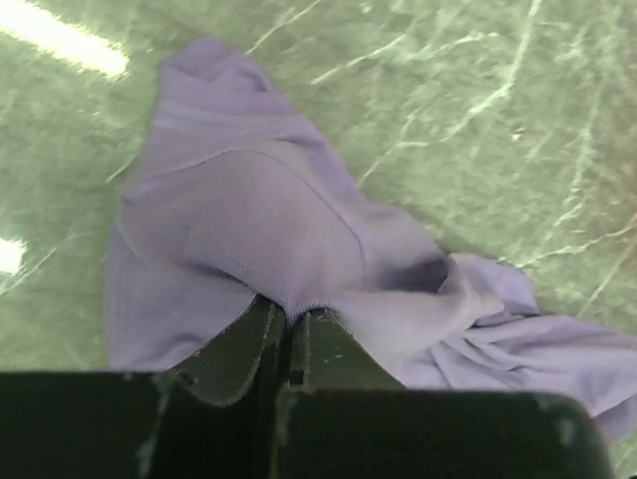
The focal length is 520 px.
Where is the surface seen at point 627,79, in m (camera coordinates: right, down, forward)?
(0.295, -0.153, 0.489)

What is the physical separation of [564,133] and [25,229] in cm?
44.0

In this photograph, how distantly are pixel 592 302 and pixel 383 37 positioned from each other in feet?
1.19

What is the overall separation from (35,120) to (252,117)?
125 millimetres

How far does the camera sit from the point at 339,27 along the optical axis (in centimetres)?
35.5

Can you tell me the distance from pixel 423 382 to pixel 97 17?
0.36 metres

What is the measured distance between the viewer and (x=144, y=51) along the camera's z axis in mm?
307

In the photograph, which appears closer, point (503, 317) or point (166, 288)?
point (166, 288)

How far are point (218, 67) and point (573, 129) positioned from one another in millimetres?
335

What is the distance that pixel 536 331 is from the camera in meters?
0.47

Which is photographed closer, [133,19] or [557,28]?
[133,19]

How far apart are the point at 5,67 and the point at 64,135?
0.149ft

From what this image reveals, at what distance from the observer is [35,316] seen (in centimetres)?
31.6

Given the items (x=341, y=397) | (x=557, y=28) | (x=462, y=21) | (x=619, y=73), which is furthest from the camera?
(x=619, y=73)

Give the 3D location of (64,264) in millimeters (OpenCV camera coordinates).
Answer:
(-155, 15, 316)

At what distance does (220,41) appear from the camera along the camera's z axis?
0.32 meters

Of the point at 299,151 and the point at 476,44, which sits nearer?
the point at 299,151

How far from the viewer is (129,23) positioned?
30.0 cm

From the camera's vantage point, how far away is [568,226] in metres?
0.50

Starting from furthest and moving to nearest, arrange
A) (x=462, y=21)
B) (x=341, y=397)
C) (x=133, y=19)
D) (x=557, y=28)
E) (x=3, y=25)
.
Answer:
1. (x=557, y=28)
2. (x=462, y=21)
3. (x=133, y=19)
4. (x=3, y=25)
5. (x=341, y=397)

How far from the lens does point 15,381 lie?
34 mm

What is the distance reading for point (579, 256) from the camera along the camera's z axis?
51.6 cm

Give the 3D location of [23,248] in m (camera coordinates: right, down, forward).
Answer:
(-0.174, 0.005, 0.304)
